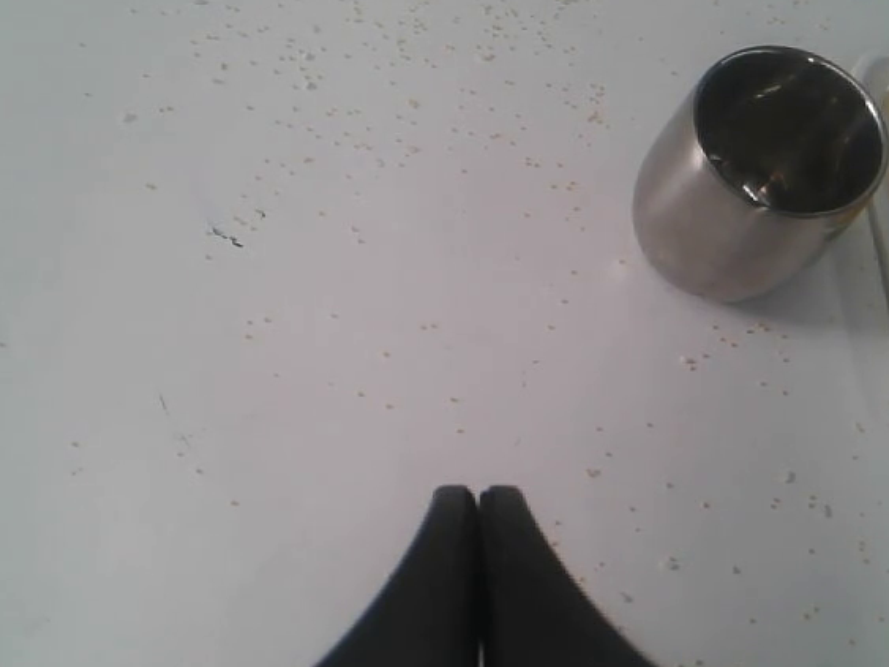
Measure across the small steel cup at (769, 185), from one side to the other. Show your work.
True span ≈ 6.5 cm
Edge pixels: (676, 113), (835, 236)
Span in pixels = √((835 − 676)² + (236 − 113)²) = 201 px
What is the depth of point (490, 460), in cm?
27.8
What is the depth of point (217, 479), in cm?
26.6
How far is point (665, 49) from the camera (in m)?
0.358
